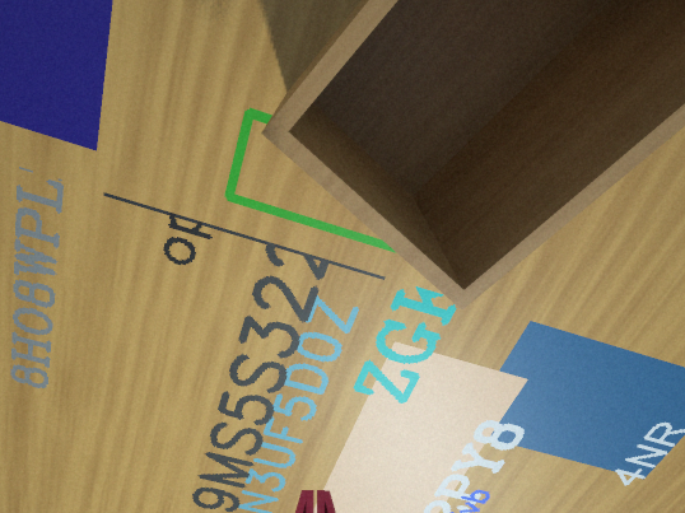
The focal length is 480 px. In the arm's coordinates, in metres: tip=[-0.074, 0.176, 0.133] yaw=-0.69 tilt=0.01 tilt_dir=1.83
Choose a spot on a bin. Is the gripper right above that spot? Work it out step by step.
Bin: pixel (497, 108)
Where the gripper would land: (319, 293)
Gap right in the image: about 0.063 m
Gap up in the image: about 0.078 m
Image right, in the arm's axes = (cos(yaw), sin(yaw)) = (cos(-0.69), sin(-0.69)) = (0.771, -0.637)
Image up, in the arm's axes = (-sin(yaw), cos(yaw)) = (0.637, 0.771)
Move = gap right * image right + gap up * image up = 0.063 * (0.771, -0.637) + 0.078 * (0.637, 0.771) = (0.098, 0.020) m
Goal = tip + move = (-0.074, 0.176) + (0.098, 0.020) = (0.024, 0.196) m
Length of the move = sqrt(0.098^2 + 0.020^2) = 0.100 m
Lined up (within 0.02 m)? 0.100 >= 0.02, so no
